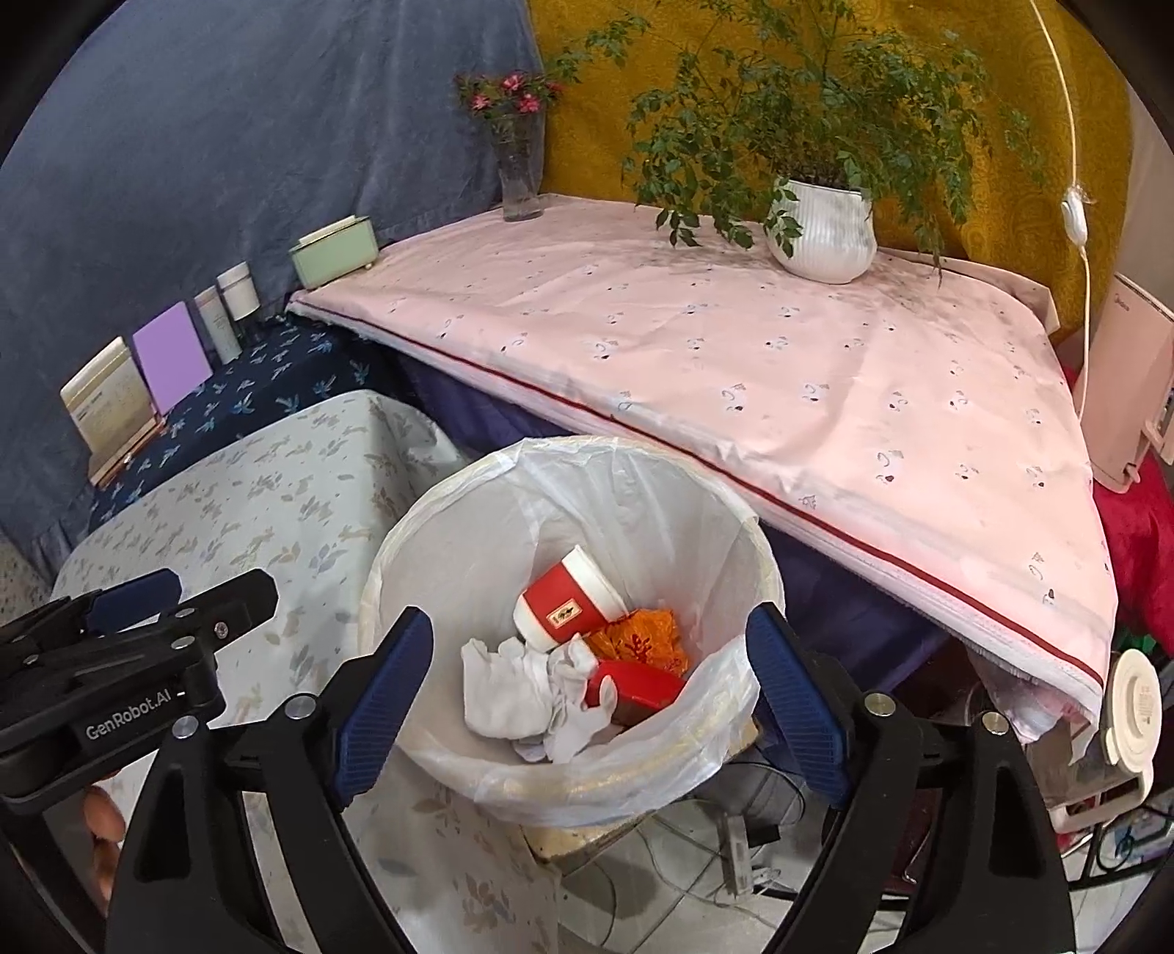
the red-and-white paper cup real width: 6.3 cm
the potted plant seen at (776,144)/the red-and-white paper cup farther from lens: the potted plant
